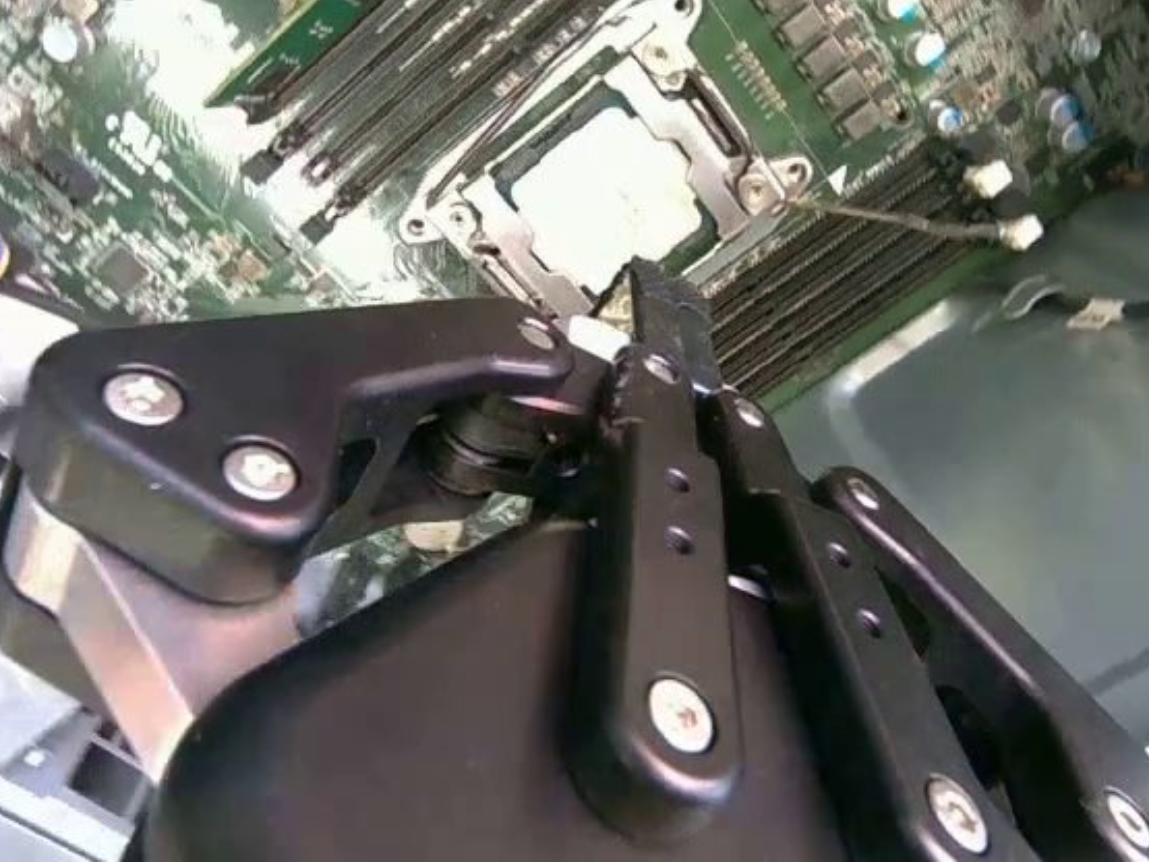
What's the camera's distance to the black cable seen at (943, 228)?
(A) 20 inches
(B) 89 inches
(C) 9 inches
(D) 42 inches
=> (C) 9 inches
